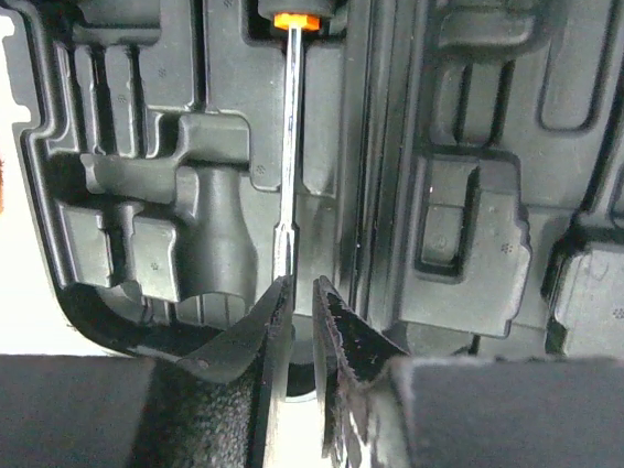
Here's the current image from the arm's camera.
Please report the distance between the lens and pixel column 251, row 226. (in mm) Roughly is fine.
Estimated at 175 mm.

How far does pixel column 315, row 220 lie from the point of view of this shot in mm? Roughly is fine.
Looks like 161 mm.

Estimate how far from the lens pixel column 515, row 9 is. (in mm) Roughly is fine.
I'd estimate 119 mm.

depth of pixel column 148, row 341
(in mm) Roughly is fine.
Depth: 206 mm.

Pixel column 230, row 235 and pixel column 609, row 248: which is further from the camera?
Pixel column 230, row 235 is deeper.

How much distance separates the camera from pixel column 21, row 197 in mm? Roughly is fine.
Pixel column 21, row 197 sits about 234 mm away.

